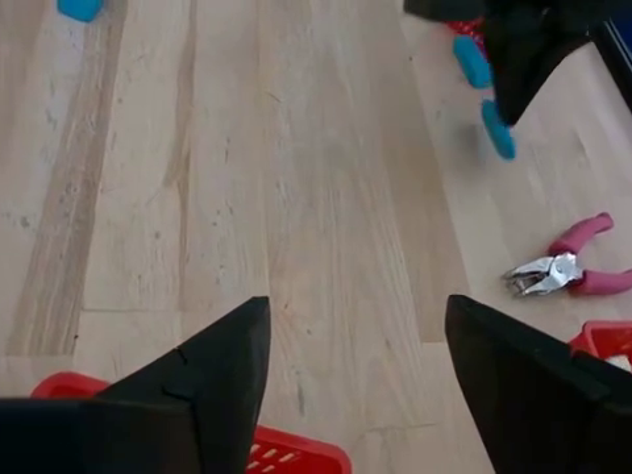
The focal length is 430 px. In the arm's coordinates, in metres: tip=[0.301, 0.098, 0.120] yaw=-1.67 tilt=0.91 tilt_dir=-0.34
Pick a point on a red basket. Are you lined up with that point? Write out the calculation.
Red basket: pixel (286, 453)
Going straight down, the gripper lands at: (261, 392)
Error right in the image: about 0.002 m
Error up in the image: about -0.029 m
Image right, in the arm's axes = (cos(yaw), sin(yaw)) = (cos(-1.67), sin(-1.67)) = (-0.099, -0.995)
Image up, in the arm's axes = (-sin(yaw), cos(yaw)) = (0.995, -0.099)
Move = error right * image right + error up * image up = 0.002 * (-0.099, -0.995) + (-0.029) * (0.995, -0.099) = (-0.029, 0.001) m
Goal = tip + move = (0.301, 0.098) + (-0.029, 0.001) = (0.272, 0.099) m
Length of the move = sqrt((-0.029)^2 + 0.001^2) = 0.029 m
Lined up (within 0.02 m)? 0.029 >= 0.02, so no
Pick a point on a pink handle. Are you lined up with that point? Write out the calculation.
Pink handle: pixel (570, 242)
Going straight down, the gripper lands at: (261, 392)
Error right in the image: about 0.227 m
Error up in the image: about 0.119 m
Image right, in the arm's axes = (cos(yaw), sin(yaw)) = (cos(-1.67), sin(-1.67)) = (-0.099, -0.995)
Image up, in the arm's axes = (-sin(yaw), cos(yaw)) = (0.995, -0.099)
Move = error right * image right + error up * image up = 0.227 * (-0.099, -0.995) + 0.119 * (0.995, -0.099) = (0.096, -0.238) m
Goal = tip + move = (0.301, 0.098) + (0.096, -0.238) = (0.397, -0.140) m
Length of the move = sqrt(0.096^2 + (-0.238)^2) = 0.257 m
Lined up (within 0.02 m)? 0.257 >= 0.02, so no
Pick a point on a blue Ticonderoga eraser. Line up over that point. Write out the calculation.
Blue Ticonderoga eraser: pixel (465, 48)
Going straight down, the gripper lands at: (261, 392)
Error right in the image: about 0.172 m
Error up in the image: about 0.321 m
Image right, in the arm's axes = (cos(yaw), sin(yaw)) = (cos(-1.67), sin(-1.67)) = (-0.099, -0.995)
Image up, in the arm's axes = (-sin(yaw), cos(yaw)) = (0.995, -0.099)
Move = error right * image right + error up * image up = 0.172 * (-0.099, -0.995) + 0.321 * (0.995, -0.099) = (0.302, -0.203) m
Goal = tip + move = (0.301, 0.098) + (0.302, -0.203) = (0.603, -0.105) m
Length of the move = sqrt(0.302^2 + (-0.203)^2) = 0.364 m
Lined up to begin with (within 0.02 m)? 0.364 >= 0.02, so no
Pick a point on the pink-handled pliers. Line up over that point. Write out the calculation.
Pink-handled pliers: pixel (553, 274)
Going straight down, the gripper lands at: (261, 392)
Error right in the image: about 0.202 m
Error up in the image: about 0.090 m
Image right, in the arm's axes = (cos(yaw), sin(yaw)) = (cos(-1.67), sin(-1.67)) = (-0.099, -0.995)
Image up, in the arm's axes = (-sin(yaw), cos(yaw)) = (0.995, -0.099)
Move = error right * image right + error up * image up = 0.202 * (-0.099, -0.995) + 0.090 * (0.995, -0.099) = (0.070, -0.210) m
Goal = tip + move = (0.301, 0.098) + (0.070, -0.210) = (0.371, -0.112) m
Length of the move = sqrt(0.070^2 + (-0.210)^2) = 0.221 m
Lined up to begin with (within 0.02 m)? 0.221 >= 0.02, so no
